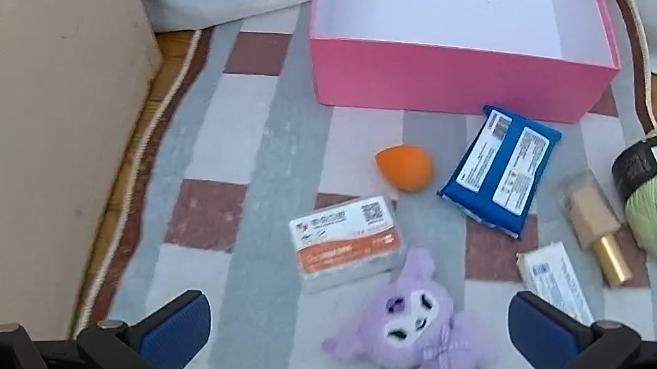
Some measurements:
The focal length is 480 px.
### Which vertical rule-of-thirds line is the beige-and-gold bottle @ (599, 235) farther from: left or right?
left

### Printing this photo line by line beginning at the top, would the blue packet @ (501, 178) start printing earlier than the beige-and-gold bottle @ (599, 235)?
yes

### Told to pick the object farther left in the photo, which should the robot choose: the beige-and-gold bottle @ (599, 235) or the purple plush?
the purple plush

